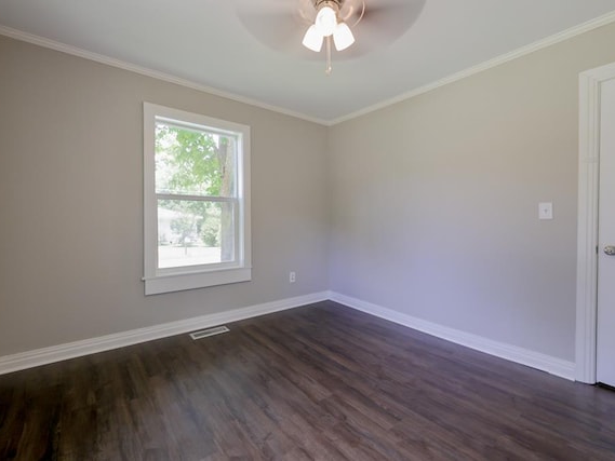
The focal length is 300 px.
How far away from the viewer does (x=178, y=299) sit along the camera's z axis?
3.05 metres

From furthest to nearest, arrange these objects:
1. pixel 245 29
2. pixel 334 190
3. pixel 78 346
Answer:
pixel 334 190 > pixel 78 346 > pixel 245 29

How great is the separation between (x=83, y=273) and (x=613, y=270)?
395 centimetres

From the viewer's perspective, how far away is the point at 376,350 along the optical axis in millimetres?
2626

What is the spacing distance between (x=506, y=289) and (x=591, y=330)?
565 mm

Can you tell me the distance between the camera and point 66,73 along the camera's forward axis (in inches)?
97.0

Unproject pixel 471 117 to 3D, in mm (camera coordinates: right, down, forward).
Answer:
(1463, -1008, 2619)

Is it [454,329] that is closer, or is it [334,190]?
[454,329]

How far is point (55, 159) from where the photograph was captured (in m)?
2.43

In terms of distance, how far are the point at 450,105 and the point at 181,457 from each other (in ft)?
10.7

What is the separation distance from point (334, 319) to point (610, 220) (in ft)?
8.22

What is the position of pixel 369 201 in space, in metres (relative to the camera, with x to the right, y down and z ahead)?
(0.75, -0.35, 3.62)

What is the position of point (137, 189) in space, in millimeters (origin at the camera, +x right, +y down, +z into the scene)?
(-1539, -374, 2788)

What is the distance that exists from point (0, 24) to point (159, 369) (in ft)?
8.93

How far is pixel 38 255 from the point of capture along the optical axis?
7.82 feet

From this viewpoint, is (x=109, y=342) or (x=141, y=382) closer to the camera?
(x=141, y=382)

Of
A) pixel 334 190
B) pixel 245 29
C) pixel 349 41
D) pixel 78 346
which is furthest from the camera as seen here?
pixel 334 190

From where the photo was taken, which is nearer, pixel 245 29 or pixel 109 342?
pixel 245 29

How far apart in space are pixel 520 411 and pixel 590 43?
246 centimetres

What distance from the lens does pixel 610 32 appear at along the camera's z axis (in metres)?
1.91

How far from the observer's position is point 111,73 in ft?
8.69

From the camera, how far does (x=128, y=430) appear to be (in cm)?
168

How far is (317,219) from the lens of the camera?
4.09 meters
